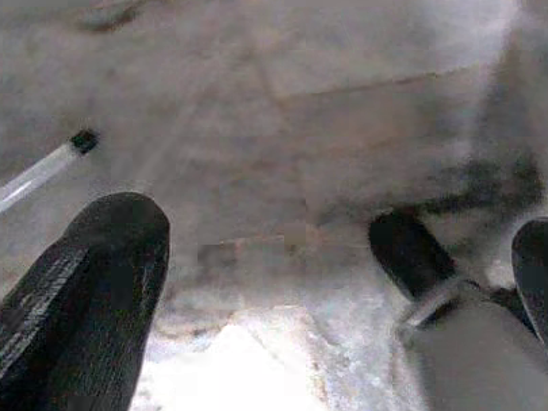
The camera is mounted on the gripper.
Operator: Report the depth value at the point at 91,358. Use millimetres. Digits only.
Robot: 70
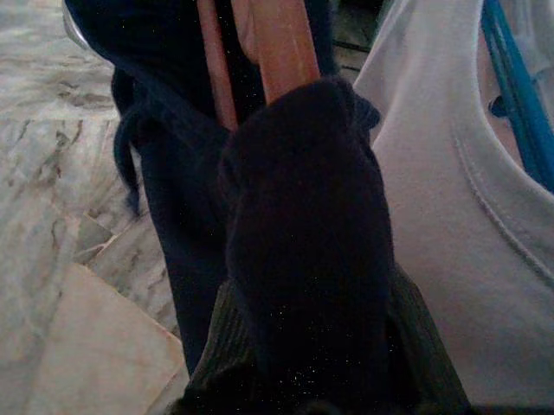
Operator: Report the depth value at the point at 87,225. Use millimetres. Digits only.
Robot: 847
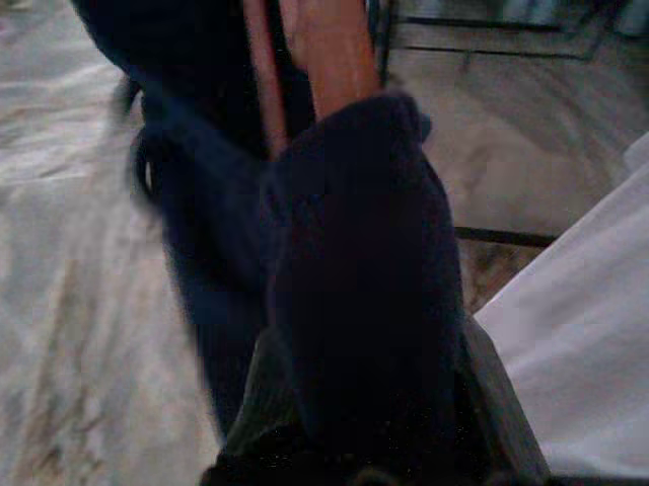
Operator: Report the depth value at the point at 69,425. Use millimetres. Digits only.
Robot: 717
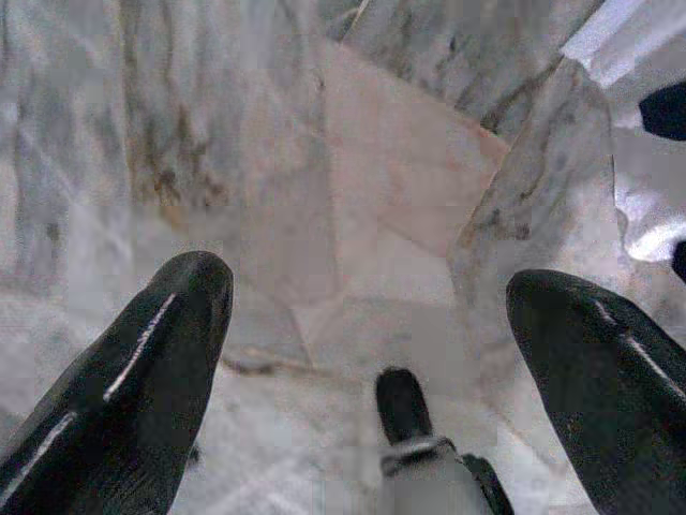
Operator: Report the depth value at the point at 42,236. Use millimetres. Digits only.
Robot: 671
